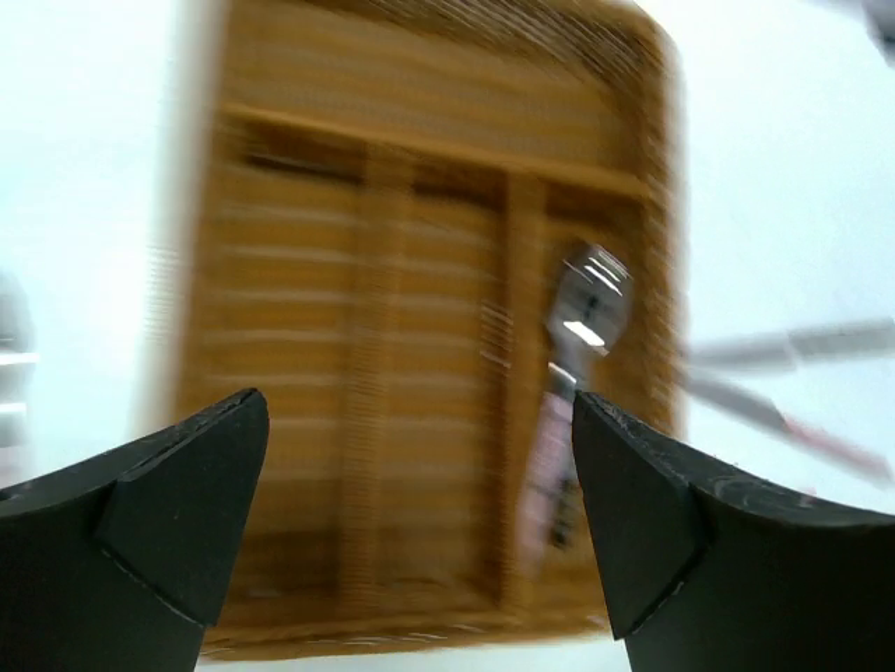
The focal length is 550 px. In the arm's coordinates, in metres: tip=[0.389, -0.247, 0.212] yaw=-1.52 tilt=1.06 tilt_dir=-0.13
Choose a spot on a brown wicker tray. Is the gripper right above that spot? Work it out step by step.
Brown wicker tray: pixel (414, 154)
Where the gripper would land: (331, 414)
Gap right in the image ≈ 0.037 m
Gap up in the image ≈ 0.148 m
Image right, in the arm's axes = (cos(yaw), sin(yaw)) = (cos(-1.52), sin(-1.52)) = (0.051, -0.999)
Image up, in the arm's axes = (-sin(yaw), cos(yaw)) = (0.999, 0.051)
Move = gap right × image right + gap up × image up = 0.037 × (0.051, -0.999) + 0.148 × (0.999, 0.051) = (0.150, -0.029) m
Target = tip + move = (0.389, -0.247) + (0.150, -0.029) = (0.539, -0.276) m
Length of the move = √(0.150² + (-0.029)²) = 0.153 m
Lined up (within 0.02 m)? 0.153 ≥ 0.02, so no
